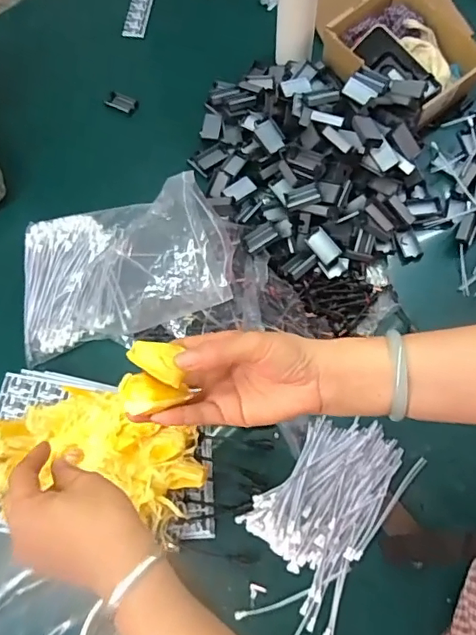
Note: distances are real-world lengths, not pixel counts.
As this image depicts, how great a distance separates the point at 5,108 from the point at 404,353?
85.1 cm

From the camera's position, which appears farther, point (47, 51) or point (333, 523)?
point (47, 51)

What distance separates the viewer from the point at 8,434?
58.1cm

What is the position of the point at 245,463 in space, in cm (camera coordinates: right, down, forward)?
(0.9, 18.1, 66.3)

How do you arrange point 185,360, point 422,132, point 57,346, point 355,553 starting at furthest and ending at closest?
point 422,132 → point 57,346 → point 355,553 → point 185,360

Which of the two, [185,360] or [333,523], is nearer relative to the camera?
[185,360]

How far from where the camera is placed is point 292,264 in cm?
71.8

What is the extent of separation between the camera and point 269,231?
725 millimetres

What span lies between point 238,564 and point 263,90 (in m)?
0.70

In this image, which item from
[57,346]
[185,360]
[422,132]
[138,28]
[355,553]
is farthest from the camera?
[138,28]

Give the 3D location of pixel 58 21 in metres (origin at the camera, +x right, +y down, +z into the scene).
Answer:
(-0.332, -0.547, 0.875)

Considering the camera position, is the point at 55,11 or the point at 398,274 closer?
the point at 398,274

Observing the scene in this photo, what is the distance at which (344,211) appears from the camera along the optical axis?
0.74 meters

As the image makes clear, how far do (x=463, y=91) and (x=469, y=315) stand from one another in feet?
1.31

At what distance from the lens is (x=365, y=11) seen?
2.652 ft

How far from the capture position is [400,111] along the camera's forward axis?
2.391 ft

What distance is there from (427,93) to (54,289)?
0.63m

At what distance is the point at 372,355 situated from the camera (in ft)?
1.28

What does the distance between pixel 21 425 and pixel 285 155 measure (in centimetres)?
50.5

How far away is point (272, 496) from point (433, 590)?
0.690 ft

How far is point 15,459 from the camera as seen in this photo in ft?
1.90

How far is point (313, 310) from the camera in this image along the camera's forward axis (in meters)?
0.69

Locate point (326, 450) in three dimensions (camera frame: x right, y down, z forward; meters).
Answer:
(0.109, 0.161, 0.647)
